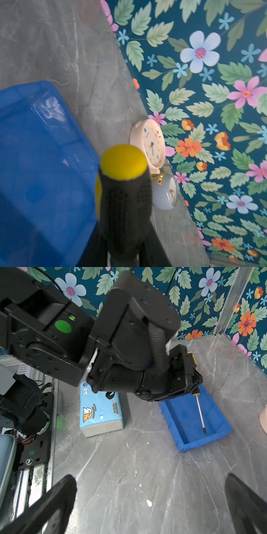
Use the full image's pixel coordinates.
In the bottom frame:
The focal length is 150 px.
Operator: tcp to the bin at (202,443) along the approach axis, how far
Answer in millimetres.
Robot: 186
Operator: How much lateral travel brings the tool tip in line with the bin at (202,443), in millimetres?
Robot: right by 122
